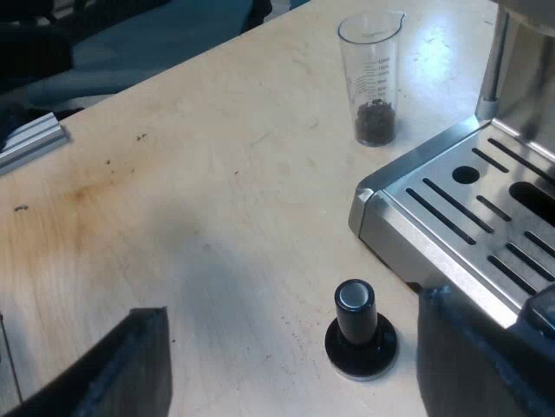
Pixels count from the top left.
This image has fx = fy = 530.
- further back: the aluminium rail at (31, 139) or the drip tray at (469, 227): The aluminium rail
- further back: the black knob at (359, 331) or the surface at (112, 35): The surface at (112, 35)
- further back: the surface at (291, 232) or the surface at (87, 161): The surface at (87, 161)
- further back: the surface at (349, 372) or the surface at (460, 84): The surface at (460, 84)
